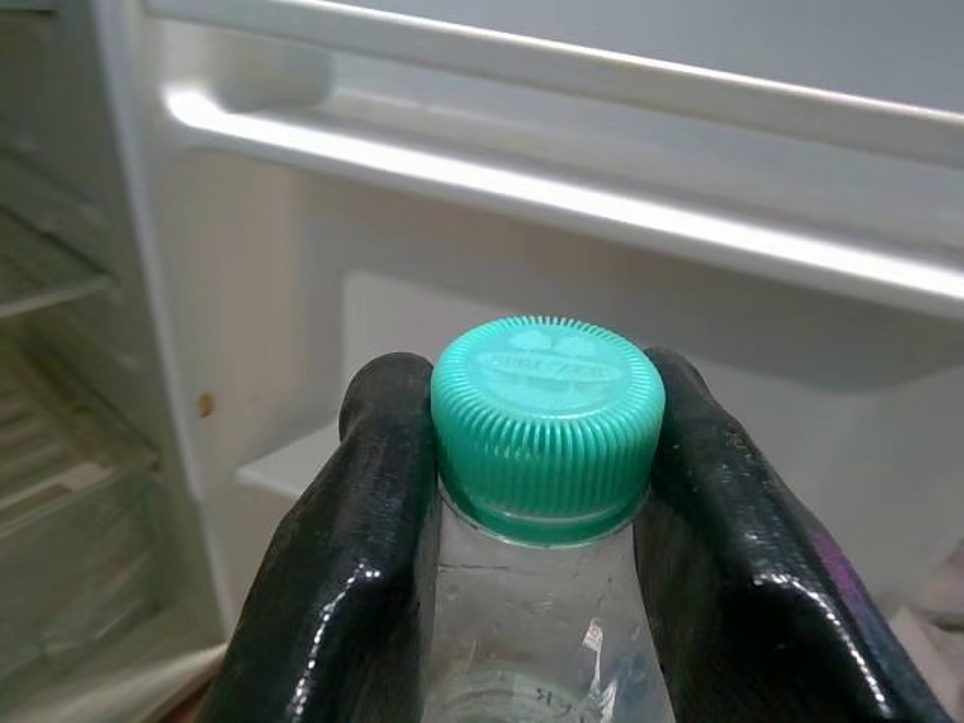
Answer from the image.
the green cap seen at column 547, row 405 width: 0.03 m
